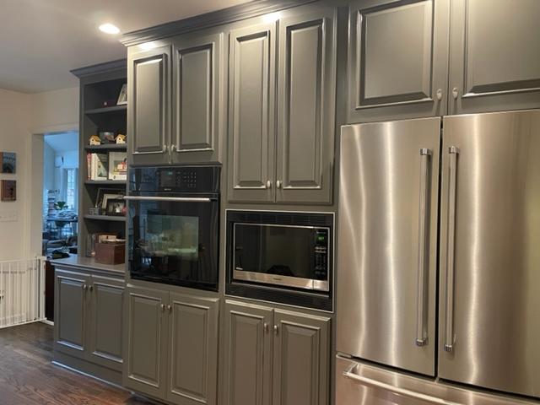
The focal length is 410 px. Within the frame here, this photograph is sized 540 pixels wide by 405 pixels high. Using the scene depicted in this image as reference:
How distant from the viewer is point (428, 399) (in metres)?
1.68

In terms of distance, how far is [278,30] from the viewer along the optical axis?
2225 mm

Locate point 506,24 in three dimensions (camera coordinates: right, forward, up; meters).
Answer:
(0.96, 1.65, 0.72)

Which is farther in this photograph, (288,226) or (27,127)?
(27,127)

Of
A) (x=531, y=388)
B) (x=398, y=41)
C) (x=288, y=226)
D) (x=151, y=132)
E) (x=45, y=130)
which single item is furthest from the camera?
(x=45, y=130)

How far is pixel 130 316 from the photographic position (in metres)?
2.86

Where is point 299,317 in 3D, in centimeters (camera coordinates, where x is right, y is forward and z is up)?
(16, 216, -61)

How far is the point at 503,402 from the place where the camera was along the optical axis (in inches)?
62.3

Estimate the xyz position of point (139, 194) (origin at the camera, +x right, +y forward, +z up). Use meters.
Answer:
(-0.90, 2.80, 0.06)

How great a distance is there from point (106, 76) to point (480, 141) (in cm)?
320

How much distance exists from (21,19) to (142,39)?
29.6 inches

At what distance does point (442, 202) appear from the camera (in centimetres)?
169

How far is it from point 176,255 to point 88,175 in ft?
5.83

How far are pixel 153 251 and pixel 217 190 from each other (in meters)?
0.68

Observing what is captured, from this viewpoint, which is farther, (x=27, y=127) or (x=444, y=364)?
(x=27, y=127)

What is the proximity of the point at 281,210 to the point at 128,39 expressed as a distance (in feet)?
5.57

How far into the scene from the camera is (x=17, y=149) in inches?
184

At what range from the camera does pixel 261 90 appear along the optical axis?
229 cm

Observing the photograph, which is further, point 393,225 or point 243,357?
point 243,357

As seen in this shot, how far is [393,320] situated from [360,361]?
28 cm

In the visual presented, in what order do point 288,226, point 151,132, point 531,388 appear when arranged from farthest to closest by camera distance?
point 151,132
point 288,226
point 531,388

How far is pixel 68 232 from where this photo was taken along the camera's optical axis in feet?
29.7

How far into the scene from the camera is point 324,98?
6.85 feet
